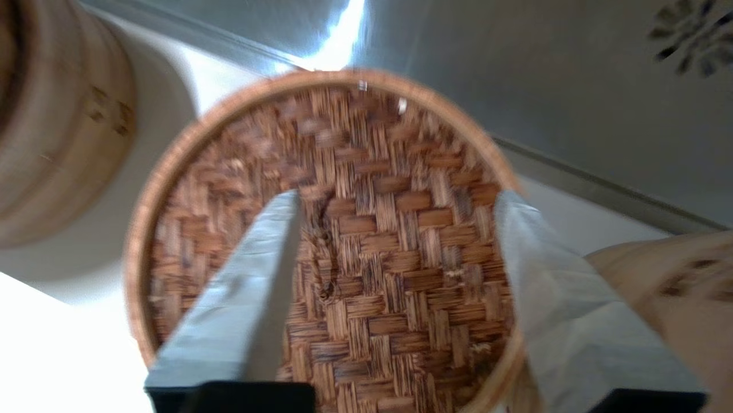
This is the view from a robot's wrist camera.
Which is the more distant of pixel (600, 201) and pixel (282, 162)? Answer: pixel (600, 201)
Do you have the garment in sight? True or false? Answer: false
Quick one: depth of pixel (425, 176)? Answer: 256 millimetres
